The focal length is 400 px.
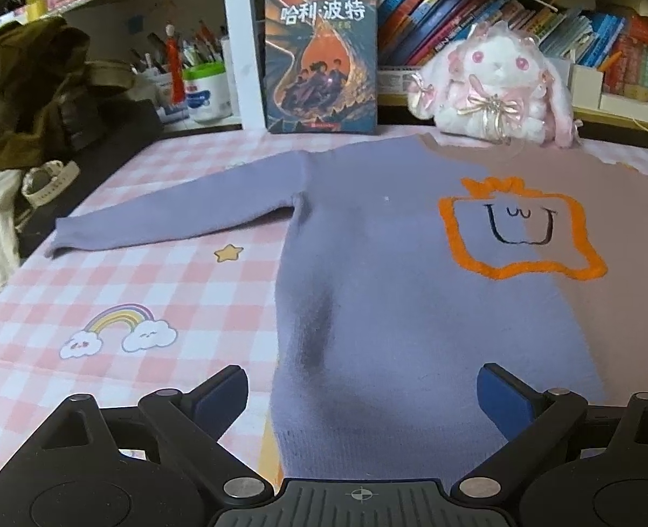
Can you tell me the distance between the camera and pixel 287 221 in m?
0.372

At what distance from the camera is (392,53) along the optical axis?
0.590 m

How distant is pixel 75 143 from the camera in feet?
1.660

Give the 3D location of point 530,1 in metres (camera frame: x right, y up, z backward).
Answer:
(0.331, 0.445, -0.504)

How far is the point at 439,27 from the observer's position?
552 millimetres

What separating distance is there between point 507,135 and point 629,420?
49.1cm

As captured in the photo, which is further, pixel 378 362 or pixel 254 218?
pixel 254 218

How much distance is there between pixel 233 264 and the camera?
0.327 metres

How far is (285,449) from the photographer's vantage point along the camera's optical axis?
0.601 feet

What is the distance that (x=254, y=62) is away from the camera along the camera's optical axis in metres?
0.546

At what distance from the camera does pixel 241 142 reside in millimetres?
569

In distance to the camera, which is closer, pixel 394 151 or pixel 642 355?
pixel 642 355

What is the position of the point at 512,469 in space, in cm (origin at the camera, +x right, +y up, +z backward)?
(3.4, -3.8, -6.1)

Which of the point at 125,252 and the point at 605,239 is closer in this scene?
the point at 605,239

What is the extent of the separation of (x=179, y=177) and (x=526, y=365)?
45.0 centimetres

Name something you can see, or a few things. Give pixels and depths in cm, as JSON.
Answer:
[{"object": "table", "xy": [108, 288], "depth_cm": 31.7}, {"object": "orange frame design", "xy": [517, 234], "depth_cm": 31.2}, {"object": "book", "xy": [322, 55], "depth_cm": 51.1}]

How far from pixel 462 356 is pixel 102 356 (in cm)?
24.3

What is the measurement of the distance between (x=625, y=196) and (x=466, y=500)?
1.457 feet
